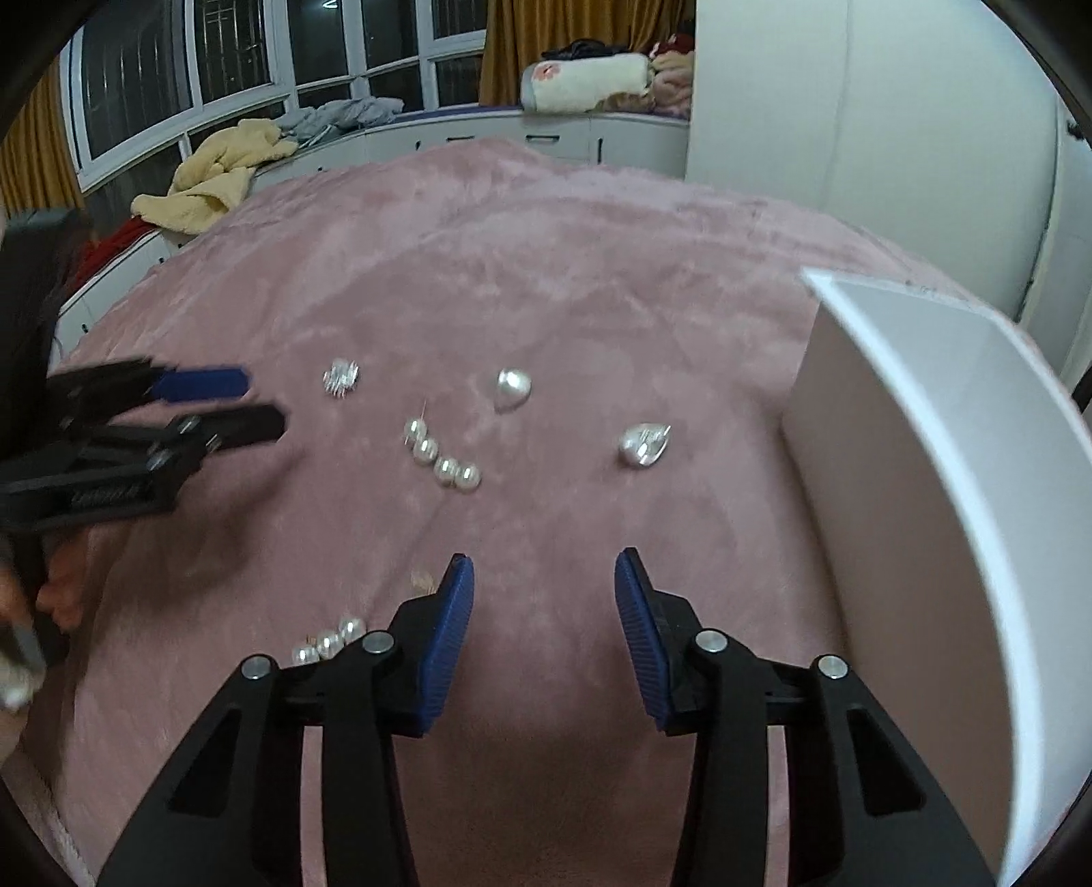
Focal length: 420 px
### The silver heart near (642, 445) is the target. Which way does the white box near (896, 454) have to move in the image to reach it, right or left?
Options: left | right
left

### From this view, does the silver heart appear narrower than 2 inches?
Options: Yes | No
Yes

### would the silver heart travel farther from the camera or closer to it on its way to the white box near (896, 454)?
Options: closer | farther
closer

